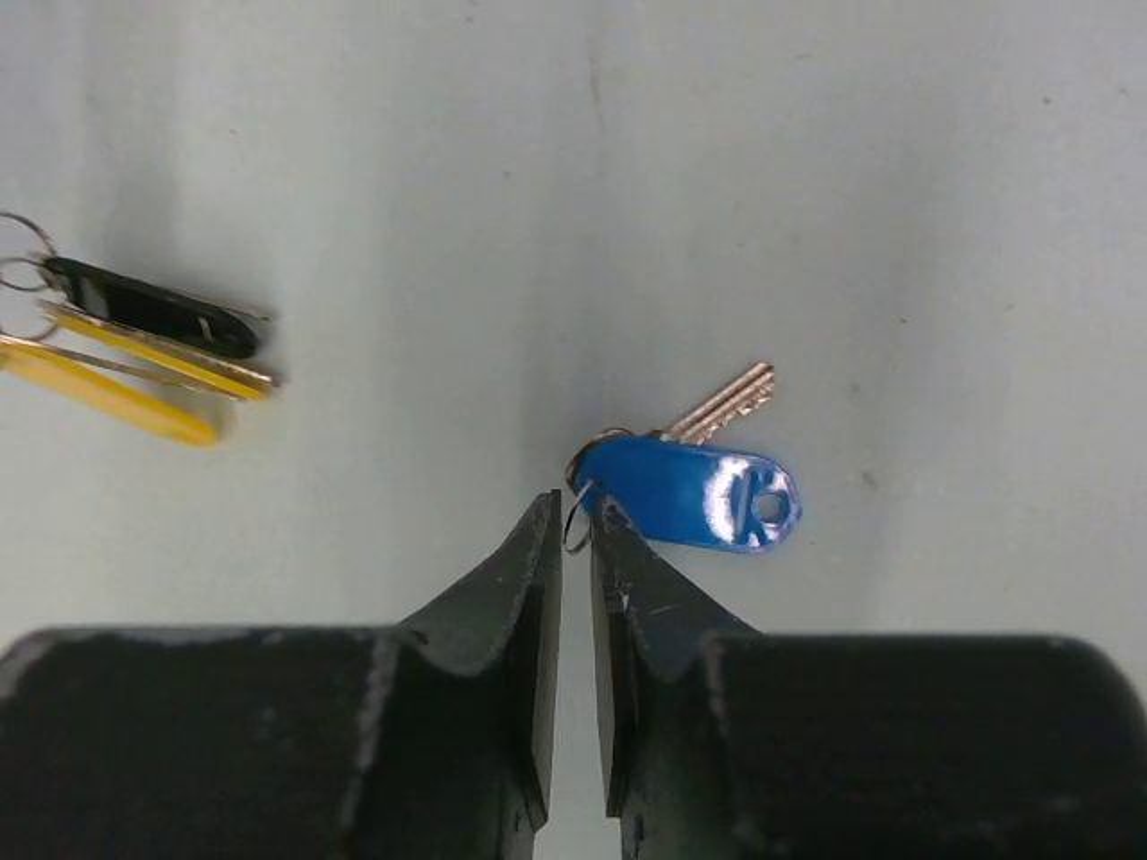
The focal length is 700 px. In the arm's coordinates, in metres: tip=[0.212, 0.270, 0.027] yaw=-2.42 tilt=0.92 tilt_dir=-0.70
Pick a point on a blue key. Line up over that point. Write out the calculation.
Blue key: pixel (703, 497)
Where the gripper would land: (590, 507)
Error right in the image ≈ 0.027 m
Error up in the image ≈ 0.003 m
Image right, in the arm's axes = (cos(yaw), sin(yaw)) = (cos(-2.42), sin(-2.42)) = (-0.751, -0.661)
Image up, in the arm's axes = (-sin(yaw), cos(yaw)) = (0.661, -0.751)
Move = error right · image right + error up · image up = 0.027 · (-0.751, -0.661) + 0.003 · (0.661, -0.751) = (-0.018, -0.020) m
New position = tip + move = (0.212, 0.270) + (-0.018, -0.020) = (0.194, 0.250) m
Length of the move = √((-0.018)² + (-0.020)²) = 0.027 m
Lined up to begin with (within 0.02 m)? 0.027 ≥ 0.02, so no
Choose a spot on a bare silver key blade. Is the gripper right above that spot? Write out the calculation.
Bare silver key blade: pixel (742, 395)
Where the gripper would land: (590, 507)
Error right in the image ≈ 0.035 m
Error up in the image ≈ 0.026 m
Image right, in the arm's axes = (cos(yaw), sin(yaw)) = (cos(-2.42), sin(-2.42)) = (-0.751, -0.661)
Image up, in the arm's axes = (-sin(yaw), cos(yaw)) = (0.661, -0.751)
Move = error right · image right + error up · image up = 0.035 · (-0.751, -0.661) + 0.026 · (0.661, -0.751) = (-0.009, -0.043) m
New position = tip + move = (0.212, 0.270) + (-0.009, -0.043) = (0.203, 0.227) m
Length of the move = √((-0.009)² + (-0.043)²) = 0.044 m
Lined up (within 0.02 m)? 0.044 ≥ 0.02, so no
